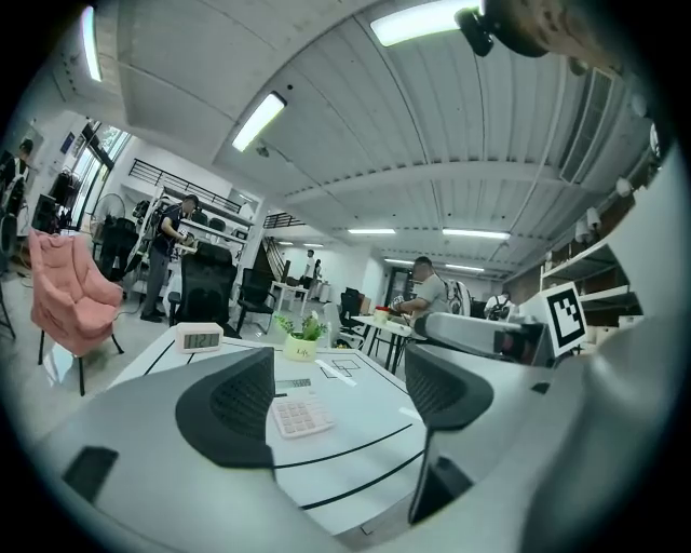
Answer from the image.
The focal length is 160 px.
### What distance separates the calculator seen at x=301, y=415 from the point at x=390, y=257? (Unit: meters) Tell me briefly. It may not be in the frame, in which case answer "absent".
About 5.03 meters.

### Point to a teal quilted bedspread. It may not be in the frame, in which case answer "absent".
absent

